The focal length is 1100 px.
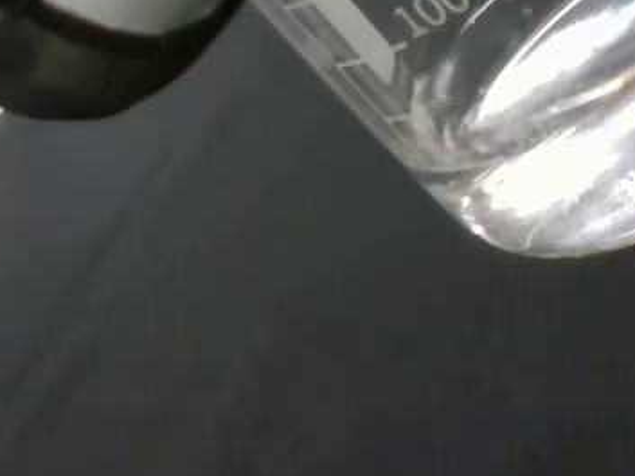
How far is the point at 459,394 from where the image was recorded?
20.8 cm

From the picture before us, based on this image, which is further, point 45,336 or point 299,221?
point 45,336

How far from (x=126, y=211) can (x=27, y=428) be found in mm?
99

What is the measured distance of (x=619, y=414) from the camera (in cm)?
18.0

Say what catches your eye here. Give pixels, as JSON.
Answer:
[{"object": "beaker", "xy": [605, 22]}]

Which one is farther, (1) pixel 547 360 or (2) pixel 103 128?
(2) pixel 103 128

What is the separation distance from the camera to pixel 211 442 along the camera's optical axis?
24.9 cm

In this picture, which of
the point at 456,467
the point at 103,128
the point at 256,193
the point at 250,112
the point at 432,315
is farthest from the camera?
the point at 103,128

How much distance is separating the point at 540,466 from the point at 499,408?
17mm

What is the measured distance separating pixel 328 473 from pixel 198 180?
167mm

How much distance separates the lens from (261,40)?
0.430 metres

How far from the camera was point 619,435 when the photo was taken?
178 millimetres

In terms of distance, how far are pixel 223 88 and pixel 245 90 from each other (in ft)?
0.061

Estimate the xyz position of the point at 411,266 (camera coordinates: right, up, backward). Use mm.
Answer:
(21, -7, -248)

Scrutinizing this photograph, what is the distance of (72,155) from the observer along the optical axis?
1.561 ft

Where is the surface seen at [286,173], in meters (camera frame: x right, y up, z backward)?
(-0.009, 0.019, -0.324)

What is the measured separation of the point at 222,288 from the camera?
0.298 meters

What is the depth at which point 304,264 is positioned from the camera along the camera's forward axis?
279 millimetres
